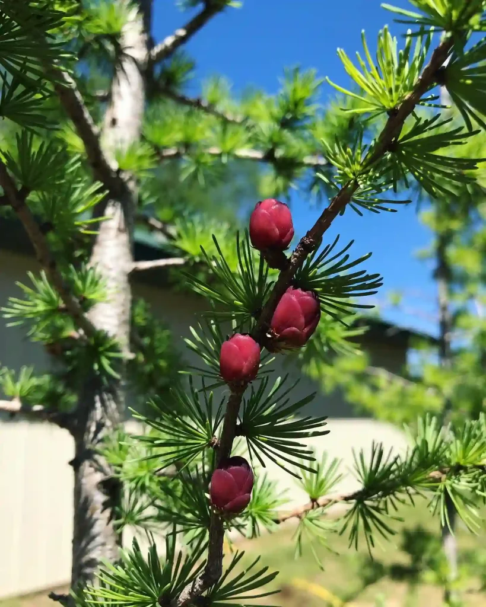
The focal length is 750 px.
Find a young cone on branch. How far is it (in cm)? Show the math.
Position in the image: (294, 320)
Endpoints: (276, 351), (310, 291)
Span in the image = √((310 - 276)² + (351 - 291)²) = 69 px
Physical span ≈ 1.4 cm
Distance from the camera = focal length × physical span / span in the image = 750 × 1.4 / 69 = 15.2 cm
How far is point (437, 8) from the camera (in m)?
0.146
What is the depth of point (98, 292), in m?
0.224
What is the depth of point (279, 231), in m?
0.152
